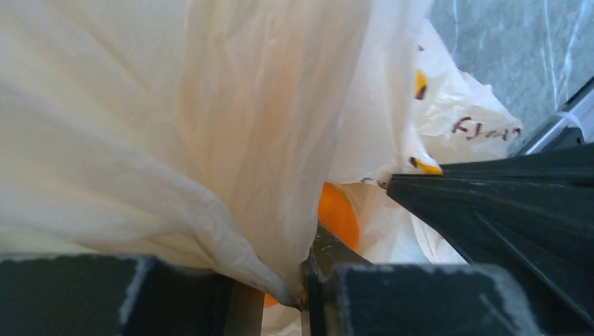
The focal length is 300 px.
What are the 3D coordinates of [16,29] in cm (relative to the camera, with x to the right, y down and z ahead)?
(-13.3, -6.7, 14.2)

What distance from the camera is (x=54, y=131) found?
0.153 m

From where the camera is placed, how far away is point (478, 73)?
0.268 m

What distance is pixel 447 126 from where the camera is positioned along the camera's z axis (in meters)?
0.144

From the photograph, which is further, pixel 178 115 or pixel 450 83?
pixel 178 115

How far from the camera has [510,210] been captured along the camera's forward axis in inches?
3.76

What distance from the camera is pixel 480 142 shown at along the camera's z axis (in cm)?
14.4

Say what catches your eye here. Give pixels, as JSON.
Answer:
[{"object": "round orange", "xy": [340, 213]}]

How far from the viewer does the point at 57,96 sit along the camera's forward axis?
0.154 meters

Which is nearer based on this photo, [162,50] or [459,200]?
[459,200]

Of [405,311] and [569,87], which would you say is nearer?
[405,311]

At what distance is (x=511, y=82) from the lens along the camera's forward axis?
28.5cm

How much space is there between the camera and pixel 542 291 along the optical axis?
0.353 feet

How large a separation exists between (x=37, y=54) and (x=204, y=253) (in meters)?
0.149

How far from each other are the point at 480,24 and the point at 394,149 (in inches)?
8.79

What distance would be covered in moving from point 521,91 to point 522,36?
2.01 inches

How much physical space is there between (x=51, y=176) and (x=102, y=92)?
0.051 metres

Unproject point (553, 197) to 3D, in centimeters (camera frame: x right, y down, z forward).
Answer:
(7.5, 0.8, 8.7)
